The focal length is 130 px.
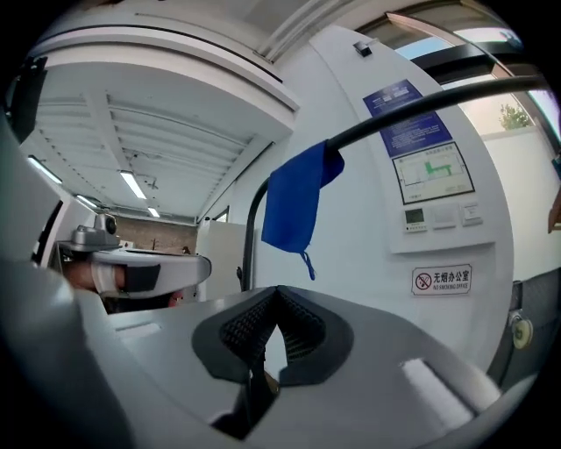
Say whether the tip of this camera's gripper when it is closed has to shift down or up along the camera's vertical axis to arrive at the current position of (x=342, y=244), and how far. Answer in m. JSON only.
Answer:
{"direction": "down", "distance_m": 0.052}

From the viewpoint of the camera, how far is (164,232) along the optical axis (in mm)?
4214

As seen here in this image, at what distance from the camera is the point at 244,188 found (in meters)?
1.639

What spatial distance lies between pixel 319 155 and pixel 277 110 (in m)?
1.153

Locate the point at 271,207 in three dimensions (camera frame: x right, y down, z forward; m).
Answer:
(-0.019, -0.032, 0.274)

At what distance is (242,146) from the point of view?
1520mm

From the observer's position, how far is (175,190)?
8.528ft

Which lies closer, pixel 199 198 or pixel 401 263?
pixel 401 263

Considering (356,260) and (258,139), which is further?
(258,139)

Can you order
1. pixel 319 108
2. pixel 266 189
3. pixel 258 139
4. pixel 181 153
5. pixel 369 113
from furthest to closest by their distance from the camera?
pixel 181 153 → pixel 258 139 → pixel 319 108 → pixel 369 113 → pixel 266 189

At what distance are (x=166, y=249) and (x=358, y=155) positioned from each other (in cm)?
623.0

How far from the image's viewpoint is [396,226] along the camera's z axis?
0.415 meters

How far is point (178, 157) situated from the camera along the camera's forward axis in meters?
1.580

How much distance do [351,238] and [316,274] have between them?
274 millimetres

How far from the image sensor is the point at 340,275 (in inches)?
23.15

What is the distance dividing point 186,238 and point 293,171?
5964 millimetres

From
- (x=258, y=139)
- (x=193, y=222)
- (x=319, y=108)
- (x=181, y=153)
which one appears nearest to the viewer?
(x=319, y=108)

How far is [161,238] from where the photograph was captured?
13.560 ft

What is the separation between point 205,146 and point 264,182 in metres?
1.699

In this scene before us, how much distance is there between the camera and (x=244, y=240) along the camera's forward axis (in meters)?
1.146

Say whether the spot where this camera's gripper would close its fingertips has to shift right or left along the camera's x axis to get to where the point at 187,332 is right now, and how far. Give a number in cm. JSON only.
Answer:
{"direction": "left", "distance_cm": 3.3}

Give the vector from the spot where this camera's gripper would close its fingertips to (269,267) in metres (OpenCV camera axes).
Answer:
(-0.081, 0.309, 0.920)

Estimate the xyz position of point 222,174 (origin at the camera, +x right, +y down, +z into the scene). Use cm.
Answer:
(-103.8, -85.1, 217.2)

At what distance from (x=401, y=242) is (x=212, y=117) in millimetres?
1760

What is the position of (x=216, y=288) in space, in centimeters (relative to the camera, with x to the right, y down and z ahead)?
(-50.9, 52.4, 93.8)

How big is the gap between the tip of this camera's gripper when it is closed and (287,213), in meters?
0.152
